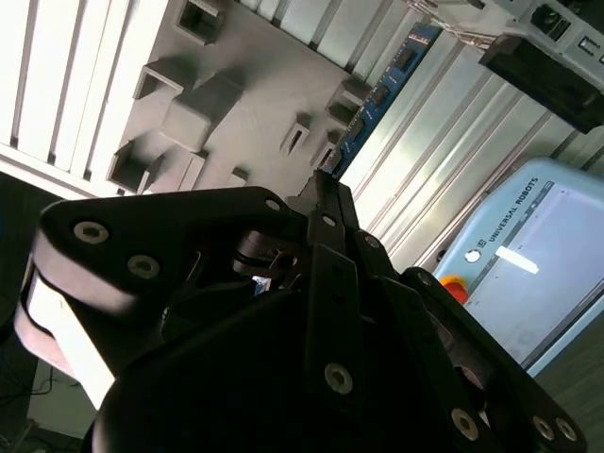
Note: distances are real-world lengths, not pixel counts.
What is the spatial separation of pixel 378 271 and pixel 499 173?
354 millimetres

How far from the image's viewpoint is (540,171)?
0.363 meters

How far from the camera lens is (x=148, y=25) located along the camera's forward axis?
1.115 feet

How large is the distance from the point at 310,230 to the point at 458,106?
31.9 centimetres

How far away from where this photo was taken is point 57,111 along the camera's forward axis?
1.260ft

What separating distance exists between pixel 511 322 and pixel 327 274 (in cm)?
48.3

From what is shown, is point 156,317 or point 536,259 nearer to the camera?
point 156,317

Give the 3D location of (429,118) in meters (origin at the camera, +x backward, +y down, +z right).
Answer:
(-0.377, -0.106, 0.130)

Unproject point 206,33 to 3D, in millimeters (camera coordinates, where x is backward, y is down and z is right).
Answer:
(-323, -165, -82)

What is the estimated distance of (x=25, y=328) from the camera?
87mm

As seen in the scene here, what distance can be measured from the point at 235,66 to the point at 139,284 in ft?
1.071

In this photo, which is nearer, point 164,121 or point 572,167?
point 164,121

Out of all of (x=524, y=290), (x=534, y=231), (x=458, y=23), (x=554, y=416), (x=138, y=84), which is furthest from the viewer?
(x=524, y=290)

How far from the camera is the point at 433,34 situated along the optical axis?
0.167 m

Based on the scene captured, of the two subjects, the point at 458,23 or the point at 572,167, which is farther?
the point at 572,167

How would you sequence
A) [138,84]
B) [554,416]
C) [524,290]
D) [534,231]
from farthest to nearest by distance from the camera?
[524,290]
[534,231]
[138,84]
[554,416]

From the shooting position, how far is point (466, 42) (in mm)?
327

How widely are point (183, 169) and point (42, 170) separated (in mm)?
169

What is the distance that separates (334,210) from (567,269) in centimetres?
42.9

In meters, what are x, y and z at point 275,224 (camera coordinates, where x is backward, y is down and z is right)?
(-0.113, 0.000, -0.008)

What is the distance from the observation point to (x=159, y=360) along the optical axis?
0.204 ft

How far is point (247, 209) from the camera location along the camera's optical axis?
107mm

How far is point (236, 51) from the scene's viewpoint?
346 mm
